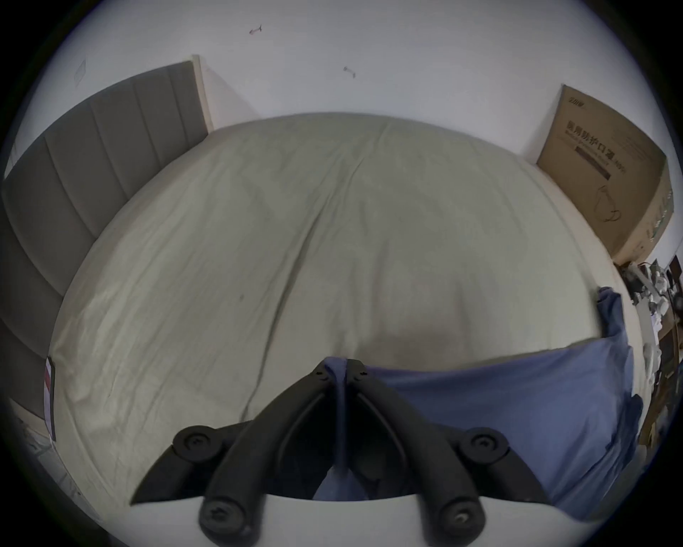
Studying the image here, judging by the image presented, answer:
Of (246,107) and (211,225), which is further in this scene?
(246,107)

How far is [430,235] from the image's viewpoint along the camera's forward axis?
201 millimetres

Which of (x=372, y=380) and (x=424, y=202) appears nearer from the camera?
(x=372, y=380)

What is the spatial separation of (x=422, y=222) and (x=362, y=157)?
18.1cm

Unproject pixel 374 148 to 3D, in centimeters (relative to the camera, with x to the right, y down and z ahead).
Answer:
(6.4, -24.4, 34.2)

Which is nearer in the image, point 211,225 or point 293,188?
point 211,225

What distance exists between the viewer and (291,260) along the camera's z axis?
0.179 metres

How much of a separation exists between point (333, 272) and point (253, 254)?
0.266 feet

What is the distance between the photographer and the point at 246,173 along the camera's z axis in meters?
0.284

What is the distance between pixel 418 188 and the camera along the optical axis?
257 mm

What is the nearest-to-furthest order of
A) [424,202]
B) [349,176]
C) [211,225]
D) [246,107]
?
[211,225]
[424,202]
[349,176]
[246,107]

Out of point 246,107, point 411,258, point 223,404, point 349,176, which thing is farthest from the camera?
point 246,107

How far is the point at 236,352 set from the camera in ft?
0.425

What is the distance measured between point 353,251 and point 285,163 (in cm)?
22.8

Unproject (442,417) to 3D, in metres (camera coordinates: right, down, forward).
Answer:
(0.069, 0.098, 0.104)

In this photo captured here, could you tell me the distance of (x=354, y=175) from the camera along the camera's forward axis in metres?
0.271

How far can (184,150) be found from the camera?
0.479 m

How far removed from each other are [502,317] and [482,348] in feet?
0.138

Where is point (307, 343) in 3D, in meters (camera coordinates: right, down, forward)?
(-0.024, 0.049, 0.137)

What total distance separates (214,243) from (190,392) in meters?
0.151

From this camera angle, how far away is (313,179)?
0.864 ft

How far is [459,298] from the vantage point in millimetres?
157

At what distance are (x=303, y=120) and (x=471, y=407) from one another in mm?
740
